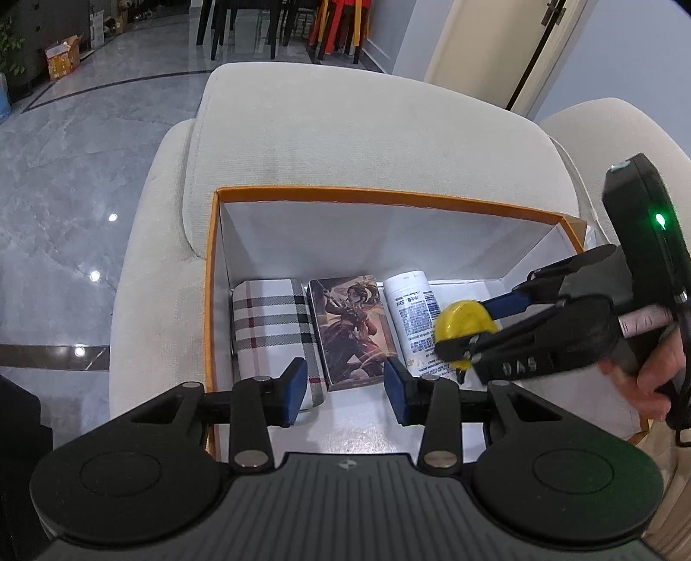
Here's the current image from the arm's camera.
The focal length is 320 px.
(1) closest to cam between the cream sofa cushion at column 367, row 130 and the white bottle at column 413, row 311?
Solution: Closer: the white bottle
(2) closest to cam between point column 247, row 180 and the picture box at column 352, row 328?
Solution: Closer: the picture box at column 352, row 328
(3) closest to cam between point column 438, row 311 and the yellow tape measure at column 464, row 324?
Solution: Closer: the yellow tape measure at column 464, row 324
